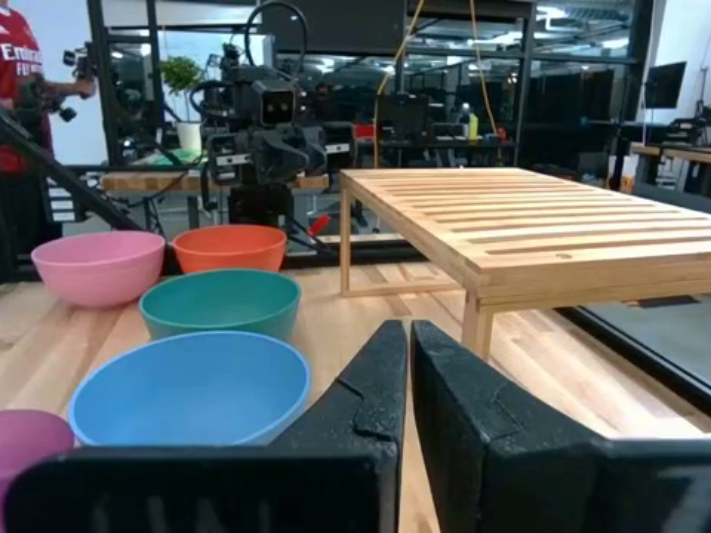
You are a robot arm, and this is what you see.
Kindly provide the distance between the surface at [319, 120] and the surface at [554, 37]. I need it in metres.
4.14 meters
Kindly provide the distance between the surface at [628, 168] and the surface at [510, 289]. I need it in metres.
3.72 meters
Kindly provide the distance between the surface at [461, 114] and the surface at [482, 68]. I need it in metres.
0.46 meters
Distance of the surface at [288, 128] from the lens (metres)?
0.57 meters
